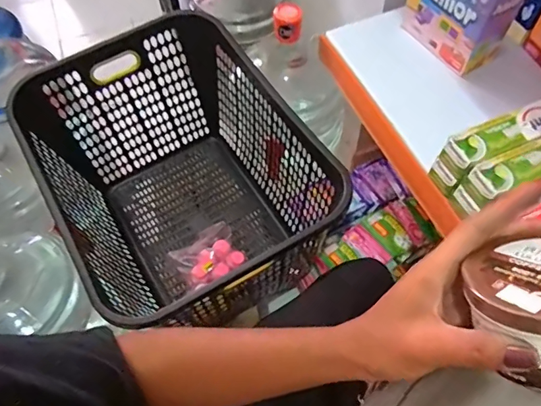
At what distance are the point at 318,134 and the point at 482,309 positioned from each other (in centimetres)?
85.0

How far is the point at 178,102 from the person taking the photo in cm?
103.7

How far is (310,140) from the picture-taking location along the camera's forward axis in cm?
77.2

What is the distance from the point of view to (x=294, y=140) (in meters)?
0.81

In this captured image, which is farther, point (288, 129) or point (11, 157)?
point (11, 157)

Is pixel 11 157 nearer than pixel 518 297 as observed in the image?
No

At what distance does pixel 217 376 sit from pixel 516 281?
222mm

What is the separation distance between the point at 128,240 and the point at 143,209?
0.278 ft

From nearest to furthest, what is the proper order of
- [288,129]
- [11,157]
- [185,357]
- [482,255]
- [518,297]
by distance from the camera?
[518,297]
[482,255]
[185,357]
[288,129]
[11,157]

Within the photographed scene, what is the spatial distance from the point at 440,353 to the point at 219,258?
24.32 inches

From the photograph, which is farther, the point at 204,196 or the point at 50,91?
the point at 204,196

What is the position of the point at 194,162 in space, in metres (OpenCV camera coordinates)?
(-0.185, -0.092, 1.089)

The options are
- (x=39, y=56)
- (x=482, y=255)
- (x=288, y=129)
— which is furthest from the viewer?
(x=39, y=56)

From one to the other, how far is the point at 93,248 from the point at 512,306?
697mm

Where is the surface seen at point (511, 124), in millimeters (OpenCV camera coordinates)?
(282, -89, 527)

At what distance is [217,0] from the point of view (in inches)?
48.03

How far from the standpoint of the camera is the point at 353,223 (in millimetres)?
1019

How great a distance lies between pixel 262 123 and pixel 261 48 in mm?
223

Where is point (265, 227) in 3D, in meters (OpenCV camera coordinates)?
(-0.012, 0.061, 1.007)

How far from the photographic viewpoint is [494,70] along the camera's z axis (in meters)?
0.86

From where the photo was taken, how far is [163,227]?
1.00m

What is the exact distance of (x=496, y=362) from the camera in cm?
21.6

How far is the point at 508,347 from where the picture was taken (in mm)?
214
